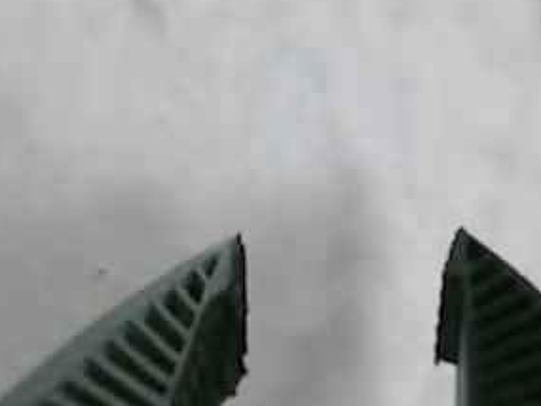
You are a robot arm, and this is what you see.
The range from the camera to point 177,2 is 13.1 cm.
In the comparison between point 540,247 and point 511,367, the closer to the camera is point 511,367.
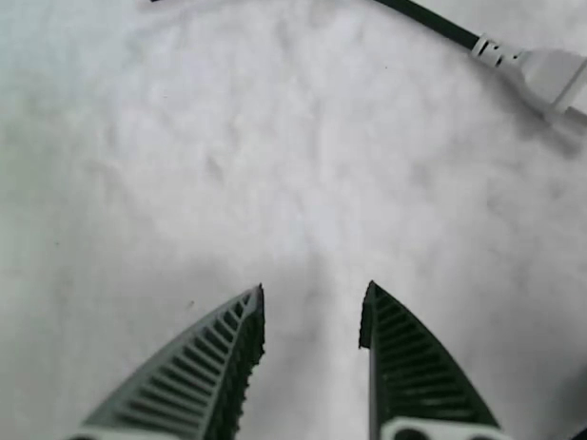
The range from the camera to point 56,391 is 12.5 cm.
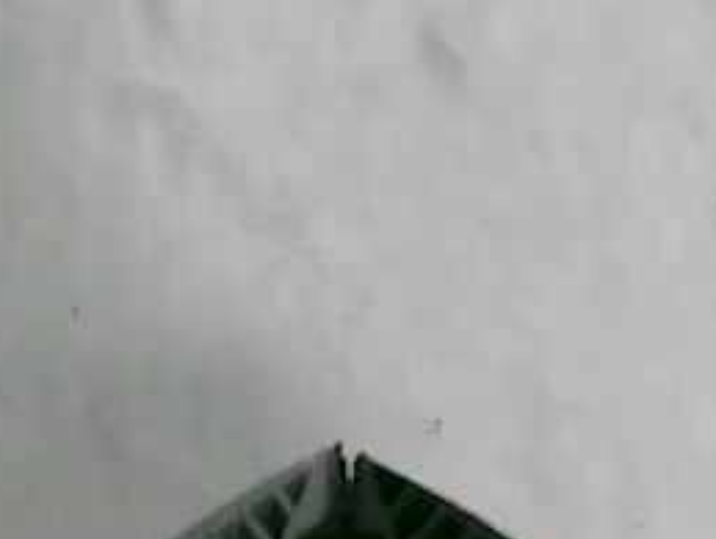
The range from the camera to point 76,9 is 15.0 cm.
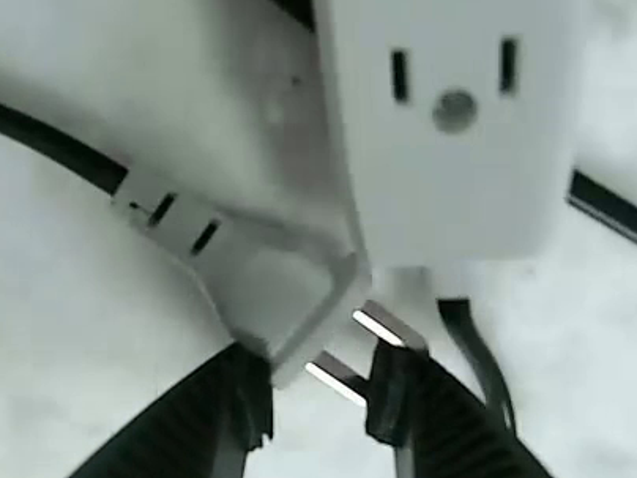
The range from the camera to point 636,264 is 12.5 cm.
